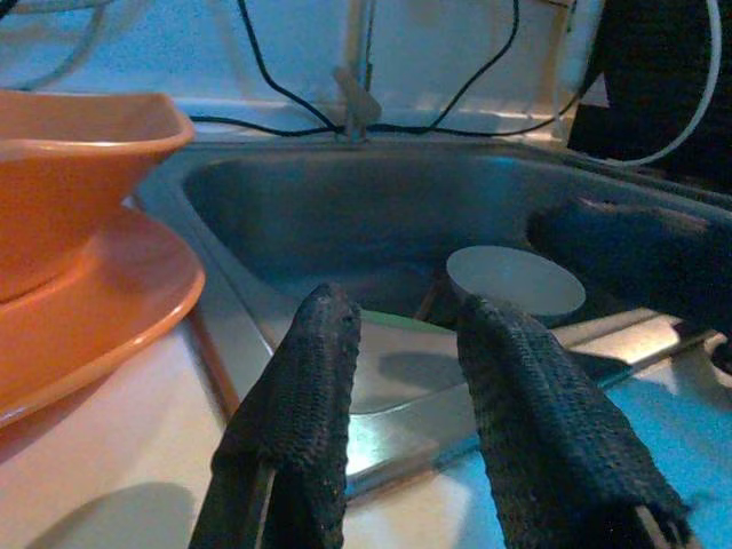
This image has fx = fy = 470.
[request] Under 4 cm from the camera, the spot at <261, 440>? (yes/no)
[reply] No
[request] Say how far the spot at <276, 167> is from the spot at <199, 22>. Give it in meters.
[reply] 0.171 m
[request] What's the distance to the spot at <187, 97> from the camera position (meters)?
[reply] 0.493 m
